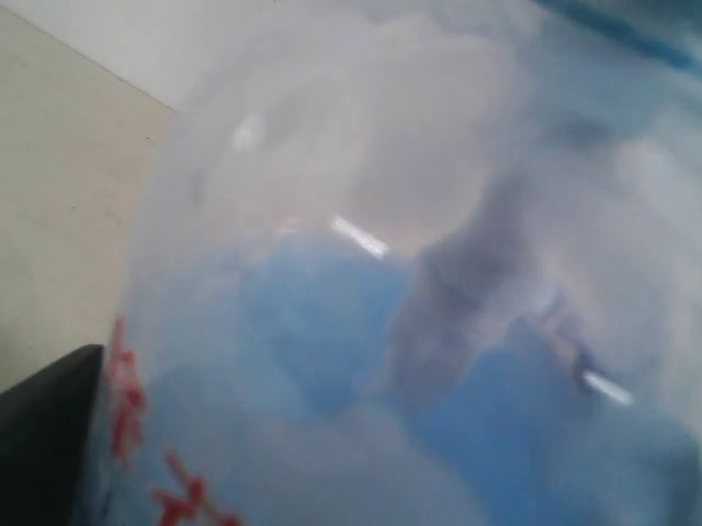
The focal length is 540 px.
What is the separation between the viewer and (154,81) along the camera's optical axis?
0.433 meters

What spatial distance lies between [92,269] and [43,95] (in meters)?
0.185

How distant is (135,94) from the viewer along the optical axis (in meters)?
0.434

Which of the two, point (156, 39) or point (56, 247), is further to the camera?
point (156, 39)

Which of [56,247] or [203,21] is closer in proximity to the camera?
[56,247]

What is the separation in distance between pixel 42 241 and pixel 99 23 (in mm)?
239

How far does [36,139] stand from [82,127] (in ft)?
0.118

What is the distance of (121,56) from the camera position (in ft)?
1.428

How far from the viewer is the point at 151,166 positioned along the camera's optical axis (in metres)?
0.357

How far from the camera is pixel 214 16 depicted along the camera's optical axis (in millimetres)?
382

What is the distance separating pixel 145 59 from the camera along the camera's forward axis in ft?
1.400

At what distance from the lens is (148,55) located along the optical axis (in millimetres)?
423

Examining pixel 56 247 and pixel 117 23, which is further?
pixel 117 23

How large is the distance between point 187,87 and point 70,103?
8.2cm

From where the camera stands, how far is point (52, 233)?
27.6 cm

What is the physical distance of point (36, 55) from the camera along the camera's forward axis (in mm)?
425

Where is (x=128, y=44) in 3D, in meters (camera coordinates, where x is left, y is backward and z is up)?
(0.172, -0.427, 0.153)

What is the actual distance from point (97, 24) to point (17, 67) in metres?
0.069

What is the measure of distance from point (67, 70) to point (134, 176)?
0.485 ft

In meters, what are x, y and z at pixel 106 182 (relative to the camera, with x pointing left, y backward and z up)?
(0.146, -0.327, 0.034)

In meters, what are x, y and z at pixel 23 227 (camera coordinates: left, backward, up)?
(0.162, -0.272, 0.006)
